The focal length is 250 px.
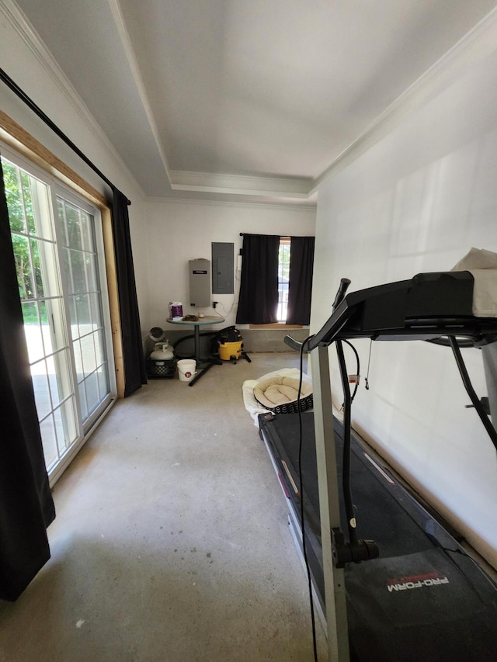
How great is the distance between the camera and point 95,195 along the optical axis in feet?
7.11

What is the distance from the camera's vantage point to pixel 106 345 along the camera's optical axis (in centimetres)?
267

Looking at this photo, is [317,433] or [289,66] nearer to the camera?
[317,433]

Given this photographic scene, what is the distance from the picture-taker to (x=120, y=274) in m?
2.59

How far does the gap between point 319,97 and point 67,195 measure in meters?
2.18

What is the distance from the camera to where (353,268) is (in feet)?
7.73

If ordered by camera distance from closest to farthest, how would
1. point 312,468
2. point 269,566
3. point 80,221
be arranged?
point 269,566
point 312,468
point 80,221

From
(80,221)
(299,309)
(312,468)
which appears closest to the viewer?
(312,468)

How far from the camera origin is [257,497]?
5.26 feet

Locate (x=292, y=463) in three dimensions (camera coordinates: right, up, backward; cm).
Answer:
(29, -88, -165)

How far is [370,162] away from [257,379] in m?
2.62

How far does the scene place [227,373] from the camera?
3658 millimetres

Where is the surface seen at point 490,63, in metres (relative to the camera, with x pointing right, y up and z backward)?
(1.19, 1.32, -1.23)

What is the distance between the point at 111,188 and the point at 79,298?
1132 millimetres

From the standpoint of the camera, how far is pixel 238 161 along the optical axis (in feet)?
10.5

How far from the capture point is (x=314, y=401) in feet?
2.60

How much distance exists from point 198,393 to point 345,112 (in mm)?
3195

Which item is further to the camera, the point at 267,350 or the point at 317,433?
the point at 267,350

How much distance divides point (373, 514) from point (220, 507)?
86 cm

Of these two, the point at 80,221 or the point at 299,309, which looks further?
the point at 299,309

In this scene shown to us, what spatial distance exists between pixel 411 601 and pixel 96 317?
290cm

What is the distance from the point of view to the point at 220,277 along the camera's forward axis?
14.2 ft

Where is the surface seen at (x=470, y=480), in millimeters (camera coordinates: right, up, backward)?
(1197, -807, -1339)
